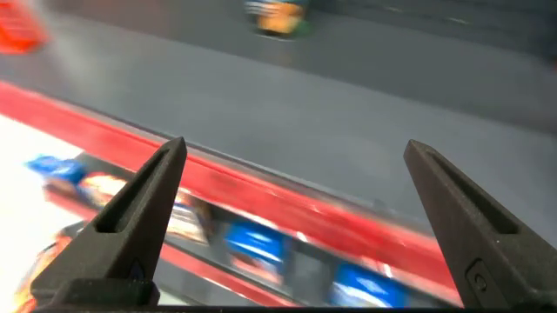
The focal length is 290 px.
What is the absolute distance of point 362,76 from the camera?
1.159ft

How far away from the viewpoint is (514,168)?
0.924 feet

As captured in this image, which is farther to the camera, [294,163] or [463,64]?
[463,64]

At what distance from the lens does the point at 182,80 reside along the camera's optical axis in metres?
0.328

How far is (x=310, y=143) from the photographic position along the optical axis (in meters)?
0.285

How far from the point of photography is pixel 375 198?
25.2 centimetres

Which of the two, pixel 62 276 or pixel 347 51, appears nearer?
pixel 62 276

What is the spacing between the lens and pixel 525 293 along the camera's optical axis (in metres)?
0.064

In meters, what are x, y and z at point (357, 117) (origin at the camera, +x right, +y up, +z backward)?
(0.088, 0.041, -0.310)

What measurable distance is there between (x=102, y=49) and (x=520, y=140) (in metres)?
0.501

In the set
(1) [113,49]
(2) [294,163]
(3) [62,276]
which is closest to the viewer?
(3) [62,276]

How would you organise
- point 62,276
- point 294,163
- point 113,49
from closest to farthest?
point 62,276
point 294,163
point 113,49

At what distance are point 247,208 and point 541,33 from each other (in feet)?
1.429

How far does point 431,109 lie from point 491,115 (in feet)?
0.229

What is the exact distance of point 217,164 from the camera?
27.4cm

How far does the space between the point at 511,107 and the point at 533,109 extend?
0.95 inches

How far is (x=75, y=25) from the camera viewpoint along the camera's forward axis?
395 mm

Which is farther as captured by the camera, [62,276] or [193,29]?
[193,29]

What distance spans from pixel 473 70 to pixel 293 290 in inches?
19.16

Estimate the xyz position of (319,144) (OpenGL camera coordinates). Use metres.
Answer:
(0.043, 0.011, -0.285)

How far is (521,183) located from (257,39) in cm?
34.0

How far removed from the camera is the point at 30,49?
35.9cm

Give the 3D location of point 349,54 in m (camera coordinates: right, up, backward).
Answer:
(0.098, 0.136, -0.380)
